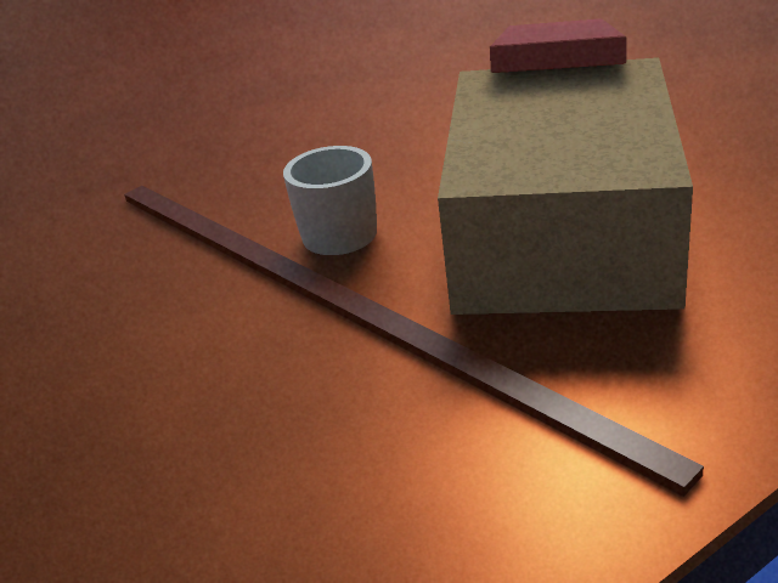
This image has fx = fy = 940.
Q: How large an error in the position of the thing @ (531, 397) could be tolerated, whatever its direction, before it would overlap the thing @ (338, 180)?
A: 1.2 cm
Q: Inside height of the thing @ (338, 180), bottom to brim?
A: 2.7 cm
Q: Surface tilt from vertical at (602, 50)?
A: 18 deg
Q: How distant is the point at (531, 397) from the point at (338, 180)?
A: 14.7 cm
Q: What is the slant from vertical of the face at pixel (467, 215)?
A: 0 deg
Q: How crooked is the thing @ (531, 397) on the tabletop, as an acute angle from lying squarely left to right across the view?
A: 45 deg
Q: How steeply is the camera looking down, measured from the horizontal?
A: 35 deg
